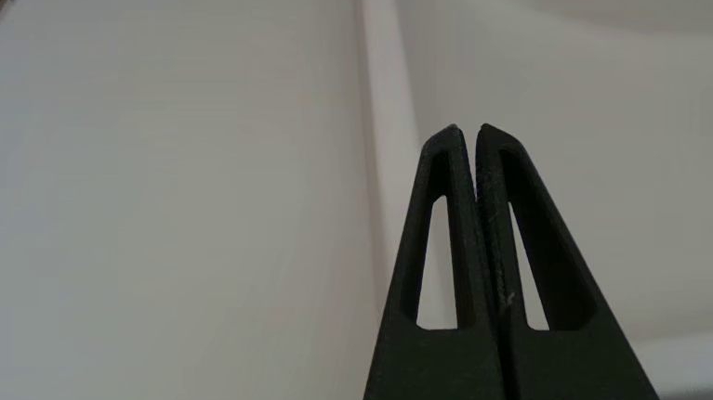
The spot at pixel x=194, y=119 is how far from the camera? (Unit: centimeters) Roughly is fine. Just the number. 32
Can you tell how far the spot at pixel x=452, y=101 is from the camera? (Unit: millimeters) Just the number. 352
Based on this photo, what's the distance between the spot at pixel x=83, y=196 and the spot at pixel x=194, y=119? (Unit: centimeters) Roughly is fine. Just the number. 6
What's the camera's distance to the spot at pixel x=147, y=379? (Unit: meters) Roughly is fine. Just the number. 0.23
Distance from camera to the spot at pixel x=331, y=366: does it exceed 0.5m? Nope.
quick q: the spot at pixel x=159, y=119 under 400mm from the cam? Yep.
